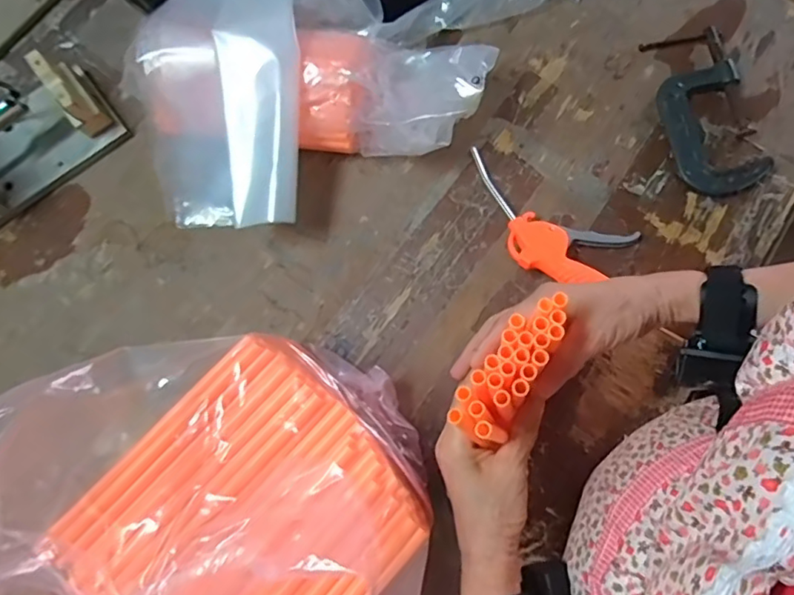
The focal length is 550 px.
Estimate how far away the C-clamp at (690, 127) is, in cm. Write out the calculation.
Edges: (677, 37), (734, 196)
Physical size ≈ 18.1 cm
Apparent size = √((734 − 677)² + (196 − 37)²) = 169 px
Depth = focal length × physical size / apparent size = 550 × 18.1 / 169 = 58.9 cm
